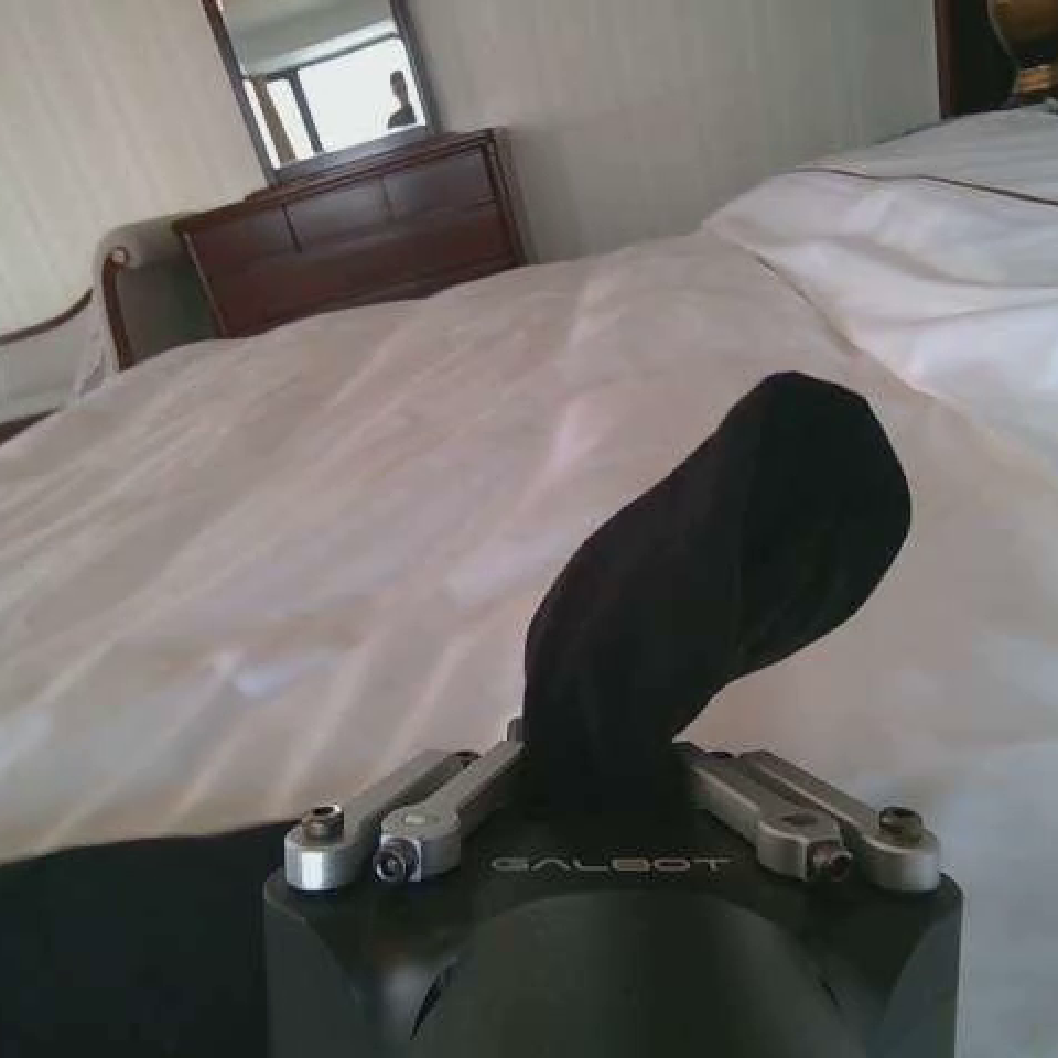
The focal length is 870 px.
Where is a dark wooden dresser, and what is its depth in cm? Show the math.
Location: (408, 221)
Edges: (203, 287), (514, 189)
Size in the image = sqrt((514 - 203)**2 + (287 - 189)**2) = 326 px
True size ~ 115.9 cm
Depth = focal length * true size / size in the image = 870 * 115.9 / 326 = 309.3 cm
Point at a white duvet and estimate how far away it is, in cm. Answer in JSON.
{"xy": [252, 578], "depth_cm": 56.0}
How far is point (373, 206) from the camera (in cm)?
291.9
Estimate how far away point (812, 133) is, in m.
3.20
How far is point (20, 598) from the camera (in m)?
0.63
